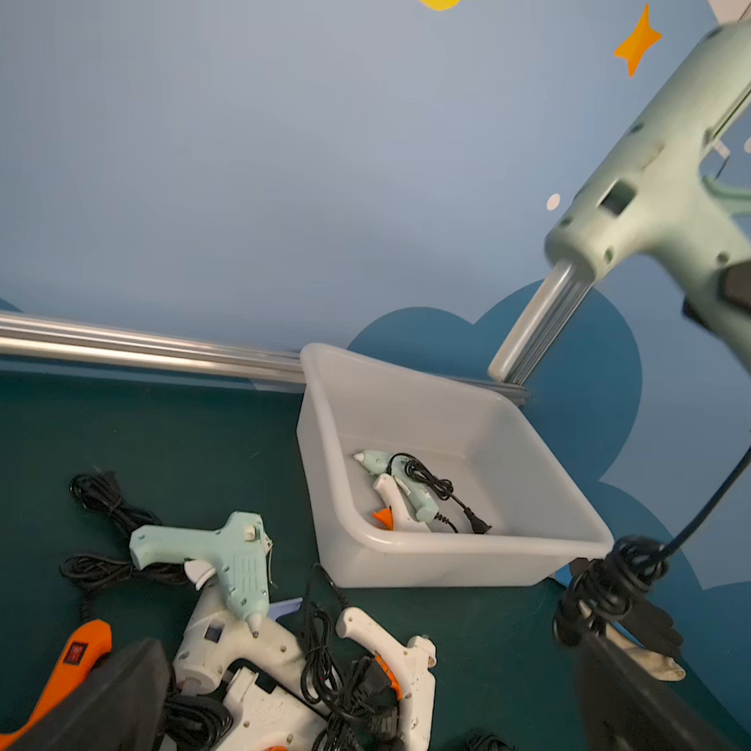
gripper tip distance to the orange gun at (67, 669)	12 in
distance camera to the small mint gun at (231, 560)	14 in
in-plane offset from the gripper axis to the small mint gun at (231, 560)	5 in to the left / 7 in down
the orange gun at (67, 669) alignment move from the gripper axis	8 in to the left / 7 in down
